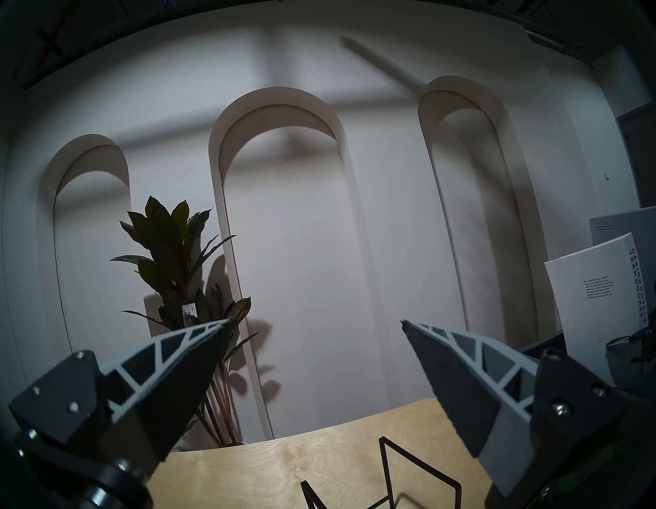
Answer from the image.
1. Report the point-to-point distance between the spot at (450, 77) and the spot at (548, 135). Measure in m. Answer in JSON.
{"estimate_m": 0.94}
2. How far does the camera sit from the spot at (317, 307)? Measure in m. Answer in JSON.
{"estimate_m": 1.54}
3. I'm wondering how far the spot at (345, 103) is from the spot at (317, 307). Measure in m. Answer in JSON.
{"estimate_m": 1.26}
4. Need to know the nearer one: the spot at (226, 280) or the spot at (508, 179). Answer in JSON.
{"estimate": "spot at (226, 280)"}
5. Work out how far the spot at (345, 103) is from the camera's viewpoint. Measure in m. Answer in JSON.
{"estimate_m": 1.45}
